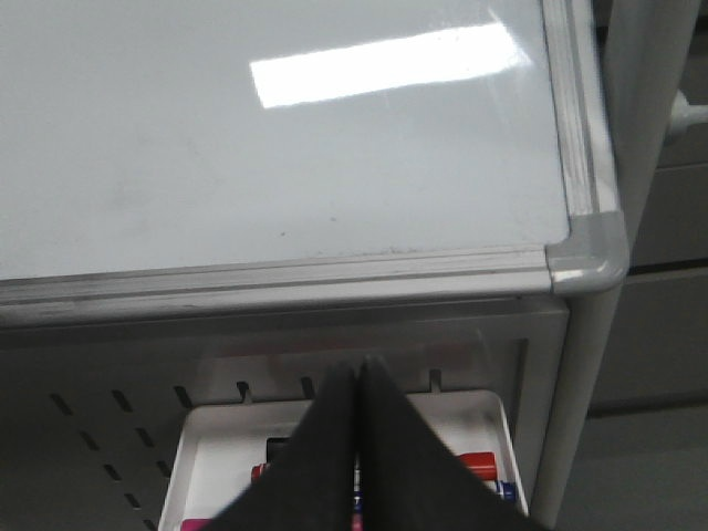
How far back is the spot at pixel (94, 402) relative to the spot at pixel (179, 102), as seen by the camera?
Answer: 10.1 centimeters.
the spot at pixel (464, 205) or the spot at pixel (128, 448) nearer to camera
Answer: The spot at pixel (464, 205).
distance camera the spot at pixel (228, 457)
Answer: 34.3 centimeters.
camera to the spot at pixel (420, 430) distance pls
Answer: 8.3 centimeters.
Where along the depth axis is the spot at pixel (193, 41), counting from the camera?
Answer: 24.5 centimeters.
